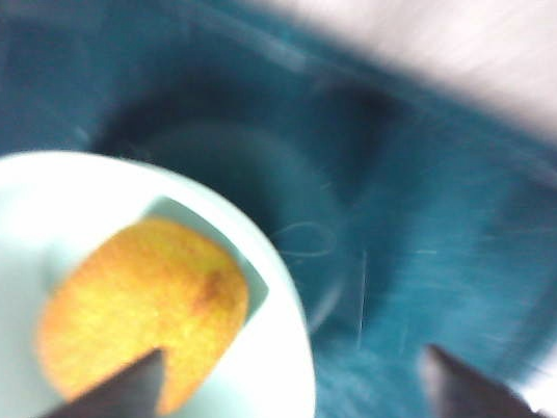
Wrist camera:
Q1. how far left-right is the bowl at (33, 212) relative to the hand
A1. That's 7.9 cm left.

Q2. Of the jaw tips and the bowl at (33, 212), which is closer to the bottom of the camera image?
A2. The jaw tips are nearer the bottom of the camera image than the bowl at (33, 212).

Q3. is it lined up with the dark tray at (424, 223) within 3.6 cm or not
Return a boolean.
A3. false

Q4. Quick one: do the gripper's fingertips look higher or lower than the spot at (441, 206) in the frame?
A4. In the frame, the gripper's fingertips appear lower than the spot at (441, 206).

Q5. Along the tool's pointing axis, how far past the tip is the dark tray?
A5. 5.2 cm from the fingertips.

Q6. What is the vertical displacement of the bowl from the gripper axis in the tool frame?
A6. Should be 3.1 cm up.

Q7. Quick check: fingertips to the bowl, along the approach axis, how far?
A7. About 3.2 cm along the axis.

